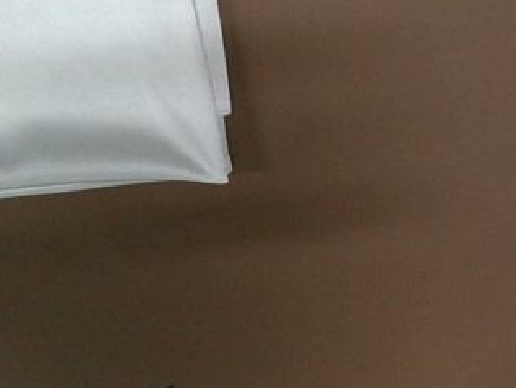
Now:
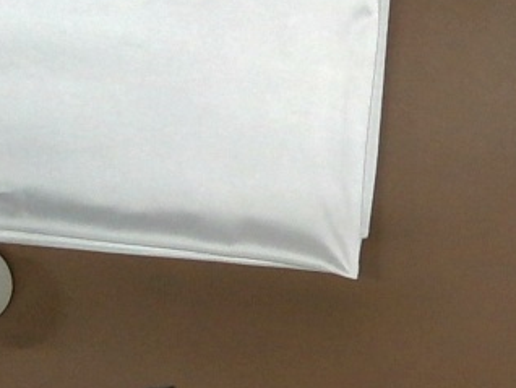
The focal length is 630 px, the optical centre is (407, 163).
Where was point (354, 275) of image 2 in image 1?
[222, 177]
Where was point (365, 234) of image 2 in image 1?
[226, 108]
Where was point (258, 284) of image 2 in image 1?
[84, 216]
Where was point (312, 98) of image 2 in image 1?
out of view
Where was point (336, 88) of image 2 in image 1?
out of view
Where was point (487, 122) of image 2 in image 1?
out of view
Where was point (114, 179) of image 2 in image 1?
out of view
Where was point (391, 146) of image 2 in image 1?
out of view
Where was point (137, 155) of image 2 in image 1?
out of view
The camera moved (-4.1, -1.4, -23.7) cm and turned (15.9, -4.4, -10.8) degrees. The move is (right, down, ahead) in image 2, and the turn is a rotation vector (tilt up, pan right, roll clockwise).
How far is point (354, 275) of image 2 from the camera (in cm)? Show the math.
Match in image 1: (222, 177)
Lens distortion: small
Corrected for the turn = (222, 177) rotated by (-15.9, 4.4, 10.8) degrees = (251, 323)
Disparity in x = 251 - 354 = -103 px
Pixels from centre = 251 - 407 = -156 px
Depth = (focal length * move right - pixels from centre * move ahead) / disparity = (630 * (-4.1) - (-156) * (-23.7)) / (-103) = (-2583 - 3697.2) / (-103) = -6280.2 / (-103) = 61.0 cm
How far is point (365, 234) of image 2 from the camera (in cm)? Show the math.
Match in image 1: (226, 108)
Lens distortion: small
Corrected for the turn = (226, 108) rotated by (-15.9, 4.4, 10.8) degrees = (273, 254)
Disparity in x = 273 - 365 = -92 px
Pixels from centre = 273 - 407 = -134 px
Depth = (focal length * move right - pixels from centre * move ahead) / disparity = (630 * (-4.1) - (-134) * (-23.7)) / (-92) = (-2583 - 3175.8) / (-92) = -5758.8 / (-92) = 62.6 cm
